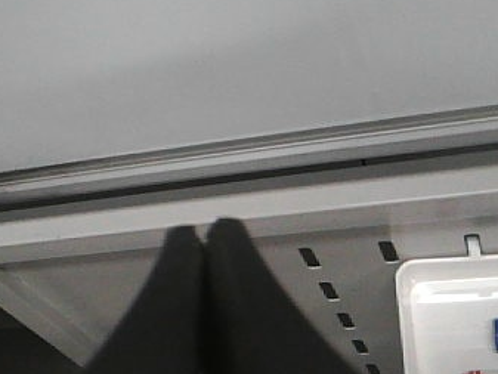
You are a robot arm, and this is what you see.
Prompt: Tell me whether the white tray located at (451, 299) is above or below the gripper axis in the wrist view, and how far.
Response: 15.8cm down

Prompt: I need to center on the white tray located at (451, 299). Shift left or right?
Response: Right

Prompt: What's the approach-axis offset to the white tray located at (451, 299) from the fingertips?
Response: 20.0cm

